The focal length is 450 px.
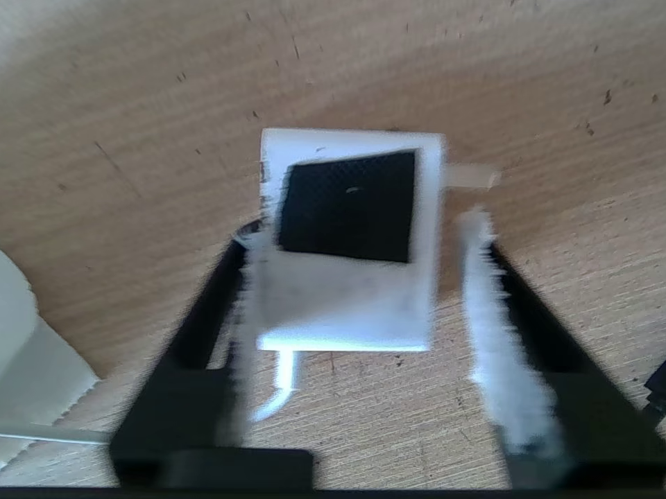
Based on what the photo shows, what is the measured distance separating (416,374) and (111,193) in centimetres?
12.1

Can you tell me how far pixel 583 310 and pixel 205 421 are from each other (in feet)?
0.433

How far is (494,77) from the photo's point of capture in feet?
0.473

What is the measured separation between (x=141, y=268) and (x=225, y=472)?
10.5cm

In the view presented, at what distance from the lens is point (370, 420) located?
158 millimetres

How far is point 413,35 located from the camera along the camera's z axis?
0.143m

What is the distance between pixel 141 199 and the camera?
15.0 cm

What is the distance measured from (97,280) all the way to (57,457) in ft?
0.223

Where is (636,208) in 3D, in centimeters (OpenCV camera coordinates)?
(9.9, -1.3, 14.9)

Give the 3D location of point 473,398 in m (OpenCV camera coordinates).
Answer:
(0.049, 0.052, 0.157)

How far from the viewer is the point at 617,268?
0.151 metres

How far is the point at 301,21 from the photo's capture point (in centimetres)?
14.2

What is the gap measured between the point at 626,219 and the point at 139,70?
16.6cm

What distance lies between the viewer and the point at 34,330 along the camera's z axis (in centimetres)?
15.2

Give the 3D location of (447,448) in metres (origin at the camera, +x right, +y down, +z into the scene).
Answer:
(0.041, 0.071, 0.159)

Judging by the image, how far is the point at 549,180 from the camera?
0.484 feet

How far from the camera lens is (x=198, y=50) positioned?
5.65 inches

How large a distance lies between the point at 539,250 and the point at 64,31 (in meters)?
0.170
